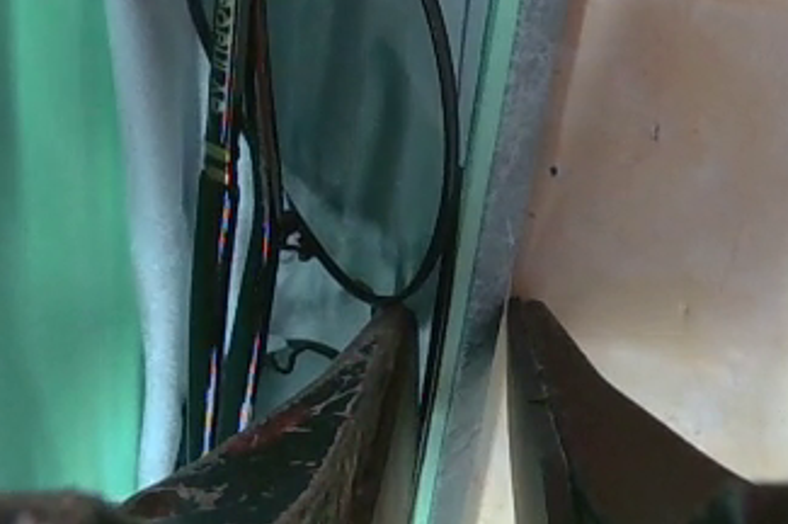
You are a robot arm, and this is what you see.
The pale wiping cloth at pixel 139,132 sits 5.8 cm from the gripper's fingertips.
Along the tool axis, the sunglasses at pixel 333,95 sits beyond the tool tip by 2.2 cm.
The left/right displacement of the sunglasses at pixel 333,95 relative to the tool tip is 2.0 cm to the left.
